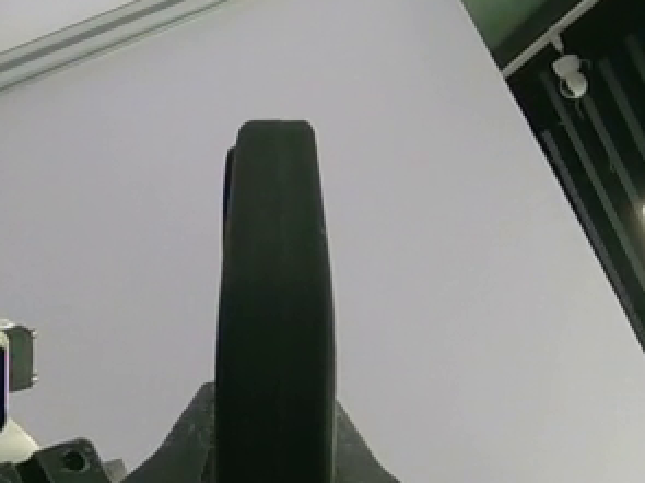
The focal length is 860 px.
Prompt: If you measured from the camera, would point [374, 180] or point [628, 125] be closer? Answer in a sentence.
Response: Point [374, 180] and point [628, 125] differ in depth, and the closer of them is point [374, 180].

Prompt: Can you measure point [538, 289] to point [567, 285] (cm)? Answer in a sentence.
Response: The real-world distance between point [538, 289] and point [567, 285] is approximately 3.4 centimetres.

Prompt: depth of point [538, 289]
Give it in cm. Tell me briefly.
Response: The camera sees point [538, 289] at a depth of 95.6 centimetres.

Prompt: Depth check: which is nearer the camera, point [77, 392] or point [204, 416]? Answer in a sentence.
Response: The nearer to the camera, of point [77, 392] and point [204, 416], is point [204, 416].

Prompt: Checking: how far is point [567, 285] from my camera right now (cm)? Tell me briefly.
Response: The picture puts point [567, 285] at a depth of 96.2 centimetres.

